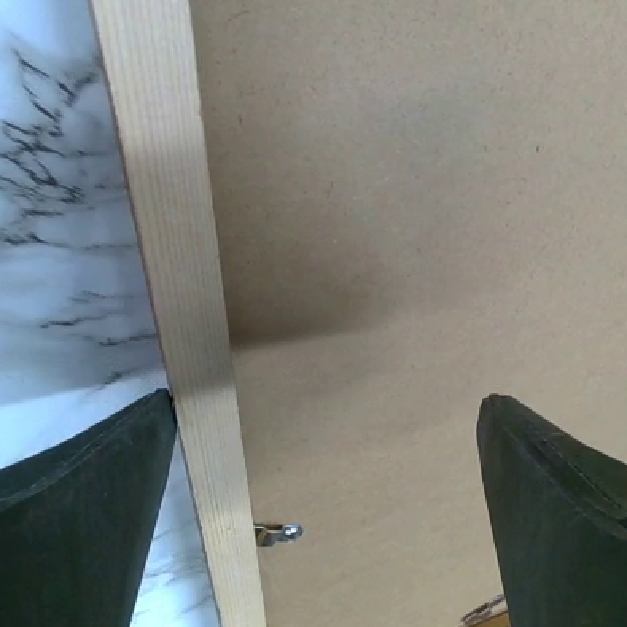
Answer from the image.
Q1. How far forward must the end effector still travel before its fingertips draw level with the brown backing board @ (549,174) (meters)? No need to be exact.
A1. Around 0.06 meters

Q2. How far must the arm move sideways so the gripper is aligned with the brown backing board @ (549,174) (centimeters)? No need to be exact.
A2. 6 centimeters to the right

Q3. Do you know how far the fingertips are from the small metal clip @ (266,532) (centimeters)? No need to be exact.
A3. Around 8 centimeters

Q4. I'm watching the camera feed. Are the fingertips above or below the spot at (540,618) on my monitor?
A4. Above

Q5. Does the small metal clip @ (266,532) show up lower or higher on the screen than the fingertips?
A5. Lower

